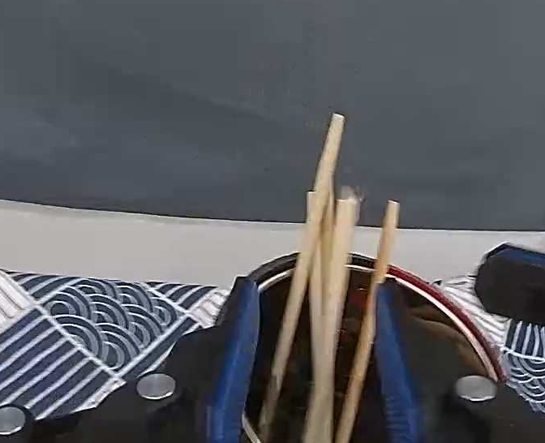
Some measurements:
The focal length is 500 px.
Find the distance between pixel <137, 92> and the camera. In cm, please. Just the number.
32.2

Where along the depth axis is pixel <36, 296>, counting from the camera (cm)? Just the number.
31.5

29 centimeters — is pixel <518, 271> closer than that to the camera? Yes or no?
Yes

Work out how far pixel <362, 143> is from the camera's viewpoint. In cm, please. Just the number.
39.4

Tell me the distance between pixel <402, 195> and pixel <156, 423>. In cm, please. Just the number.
39.8

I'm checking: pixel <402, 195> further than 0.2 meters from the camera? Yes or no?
Yes

